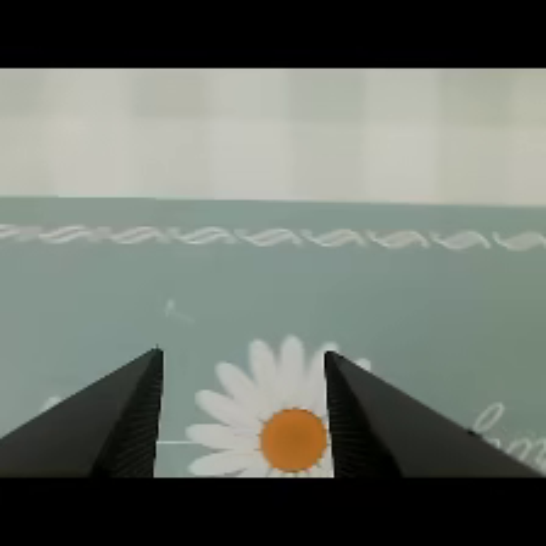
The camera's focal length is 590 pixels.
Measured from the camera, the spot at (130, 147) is eleven inches away.
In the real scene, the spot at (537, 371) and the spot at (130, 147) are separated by ten inches, point to point.
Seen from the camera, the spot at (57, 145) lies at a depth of eleven inches.
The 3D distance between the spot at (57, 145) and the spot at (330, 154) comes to five inches.
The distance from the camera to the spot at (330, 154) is twelve inches.
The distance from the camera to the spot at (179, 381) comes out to twelve inches.
